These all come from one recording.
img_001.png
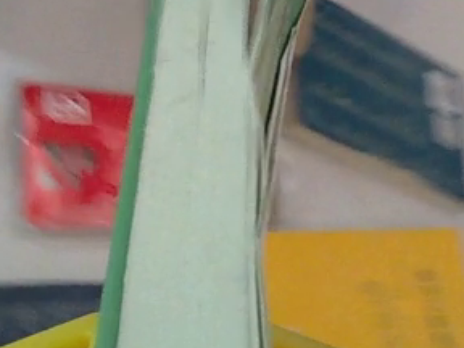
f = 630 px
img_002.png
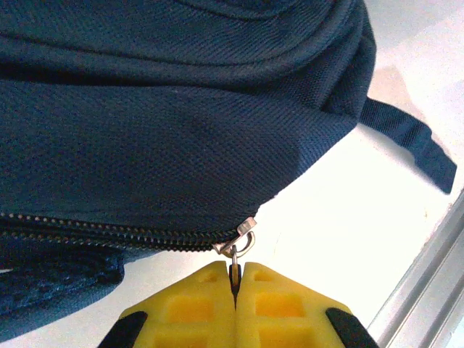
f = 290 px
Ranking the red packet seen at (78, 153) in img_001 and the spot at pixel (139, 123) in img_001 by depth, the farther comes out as the red packet seen at (78, 153) in img_001.
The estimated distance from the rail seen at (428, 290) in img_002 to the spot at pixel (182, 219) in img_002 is 20.1 centimetres.
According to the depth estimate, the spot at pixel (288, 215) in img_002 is 16.3 centimetres from the camera.
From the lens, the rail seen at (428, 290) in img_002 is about 19.9 centimetres away.
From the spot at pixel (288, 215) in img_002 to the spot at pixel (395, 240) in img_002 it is 8.6 centimetres.
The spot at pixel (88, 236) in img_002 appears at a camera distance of 8.9 centimetres.
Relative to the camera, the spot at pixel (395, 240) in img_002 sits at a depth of 19.1 centimetres.
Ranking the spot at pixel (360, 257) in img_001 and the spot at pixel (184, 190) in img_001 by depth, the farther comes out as the spot at pixel (360, 257) in img_001.
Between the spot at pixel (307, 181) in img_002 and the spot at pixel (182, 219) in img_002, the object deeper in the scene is the spot at pixel (307, 181) in img_002.
